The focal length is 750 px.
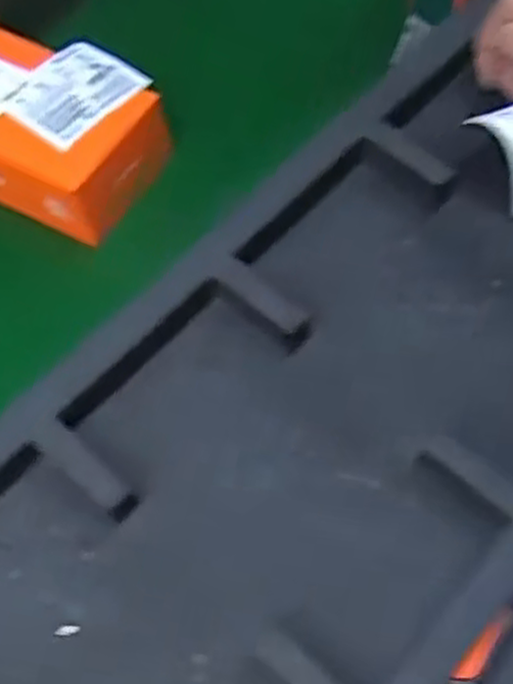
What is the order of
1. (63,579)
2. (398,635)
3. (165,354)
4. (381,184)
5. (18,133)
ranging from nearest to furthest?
(398,635) < (63,579) < (165,354) < (381,184) < (18,133)

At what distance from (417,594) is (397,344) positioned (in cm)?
12.7

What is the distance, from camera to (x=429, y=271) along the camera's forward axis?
0.395m

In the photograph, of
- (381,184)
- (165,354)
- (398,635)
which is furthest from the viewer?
(381,184)

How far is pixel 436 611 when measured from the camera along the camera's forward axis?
0.975 feet

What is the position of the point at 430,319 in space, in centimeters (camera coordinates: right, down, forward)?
(8.8, -1.1, 38.3)

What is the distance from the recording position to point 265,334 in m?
0.372

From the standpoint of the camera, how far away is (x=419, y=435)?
1.136ft

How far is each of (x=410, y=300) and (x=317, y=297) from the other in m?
0.050

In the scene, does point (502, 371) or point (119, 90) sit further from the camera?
point (119, 90)

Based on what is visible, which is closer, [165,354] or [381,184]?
[165,354]

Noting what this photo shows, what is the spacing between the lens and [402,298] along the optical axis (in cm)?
38.8

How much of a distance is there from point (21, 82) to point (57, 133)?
0.202ft

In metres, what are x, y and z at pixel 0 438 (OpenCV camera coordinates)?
(-0.112, 0.043, 0.335)

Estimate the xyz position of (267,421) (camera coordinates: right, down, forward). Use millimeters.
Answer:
(5, 38, 357)

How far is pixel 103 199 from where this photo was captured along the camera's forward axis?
53.8 centimetres

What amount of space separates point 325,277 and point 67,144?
0.800 ft

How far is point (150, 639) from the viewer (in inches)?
12.16

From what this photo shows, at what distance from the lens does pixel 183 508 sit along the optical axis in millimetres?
335

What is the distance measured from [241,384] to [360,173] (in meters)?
0.129

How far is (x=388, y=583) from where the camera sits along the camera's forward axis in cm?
30.8

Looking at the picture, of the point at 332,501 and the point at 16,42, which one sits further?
the point at 16,42

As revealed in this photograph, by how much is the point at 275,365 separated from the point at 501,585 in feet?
0.479
